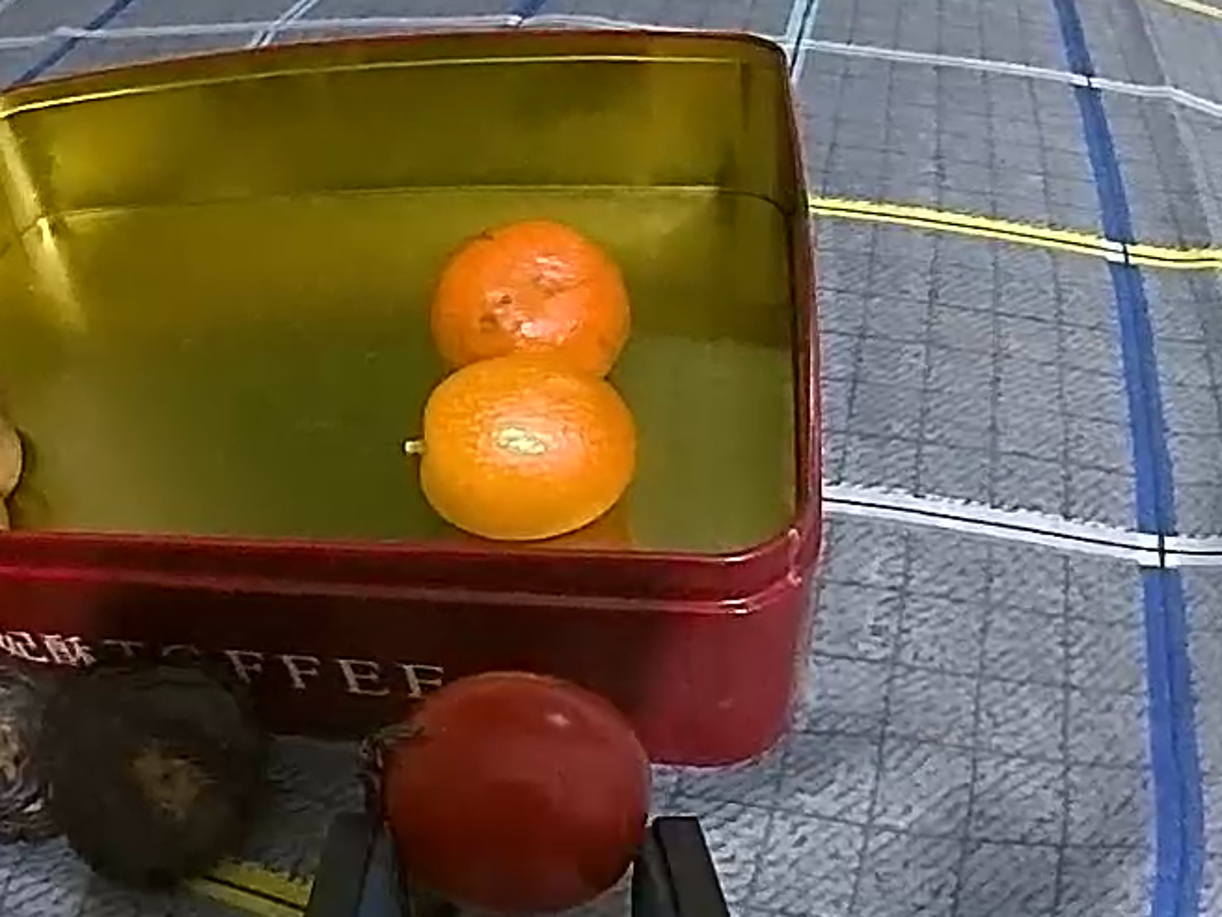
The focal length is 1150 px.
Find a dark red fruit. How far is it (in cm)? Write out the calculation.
Pixel: (515, 817)
Edge pixels: (380, 796), (651, 796)
Apparent size = 651 - 380 = 271 px
Physical size ≈ 2.8 cm
Depth = focal length × physical size / apparent size = 1150 × 2.8 / 271 = 11.9 cm
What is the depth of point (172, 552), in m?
0.17
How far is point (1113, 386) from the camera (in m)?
0.24
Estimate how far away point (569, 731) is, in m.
0.11
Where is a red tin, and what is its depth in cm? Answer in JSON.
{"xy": [241, 608], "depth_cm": 17.4}
